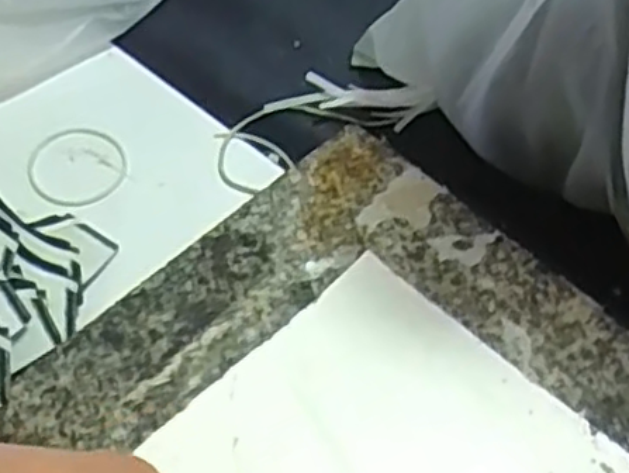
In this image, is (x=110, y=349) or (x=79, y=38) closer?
(x=110, y=349)

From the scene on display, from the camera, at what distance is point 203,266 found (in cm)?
35.6

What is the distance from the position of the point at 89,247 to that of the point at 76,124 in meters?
0.08

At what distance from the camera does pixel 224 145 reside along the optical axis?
426 mm

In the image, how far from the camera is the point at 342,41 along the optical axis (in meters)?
0.47

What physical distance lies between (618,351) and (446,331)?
0.07 metres

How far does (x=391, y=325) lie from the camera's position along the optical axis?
34.3 centimetres

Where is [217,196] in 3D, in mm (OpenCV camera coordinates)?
(-47, -20, 411)

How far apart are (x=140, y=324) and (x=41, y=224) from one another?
8.7cm

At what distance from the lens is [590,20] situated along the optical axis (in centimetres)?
31.2

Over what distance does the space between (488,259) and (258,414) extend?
118 millimetres

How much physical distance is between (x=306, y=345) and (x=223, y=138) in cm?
13.8

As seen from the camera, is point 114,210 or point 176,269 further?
point 114,210

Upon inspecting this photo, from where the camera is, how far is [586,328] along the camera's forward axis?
347mm

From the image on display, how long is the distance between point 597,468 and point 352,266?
12.2cm

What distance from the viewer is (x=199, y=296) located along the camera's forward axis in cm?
34.8

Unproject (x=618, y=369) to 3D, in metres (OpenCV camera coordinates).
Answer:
(0.121, 0.053, 0.338)

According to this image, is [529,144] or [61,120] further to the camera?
[61,120]

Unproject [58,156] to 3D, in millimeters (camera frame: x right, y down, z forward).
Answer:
(-127, -39, 418)

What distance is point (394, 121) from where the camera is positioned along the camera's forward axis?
1.411ft

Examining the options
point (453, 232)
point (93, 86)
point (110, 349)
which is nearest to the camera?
point (110, 349)

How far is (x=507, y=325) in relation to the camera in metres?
0.34

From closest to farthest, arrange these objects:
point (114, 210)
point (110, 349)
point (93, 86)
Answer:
point (110, 349), point (114, 210), point (93, 86)
